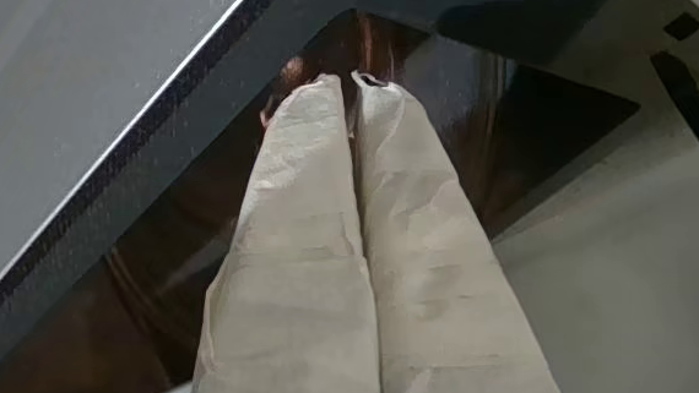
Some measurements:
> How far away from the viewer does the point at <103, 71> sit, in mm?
144 millimetres
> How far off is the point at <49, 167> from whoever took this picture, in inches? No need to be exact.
6 inches
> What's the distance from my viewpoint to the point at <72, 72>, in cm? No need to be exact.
15 centimetres
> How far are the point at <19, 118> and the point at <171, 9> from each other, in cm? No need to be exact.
4 centimetres
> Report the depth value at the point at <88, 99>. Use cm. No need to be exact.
15 centimetres
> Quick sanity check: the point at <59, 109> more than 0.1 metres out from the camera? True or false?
true
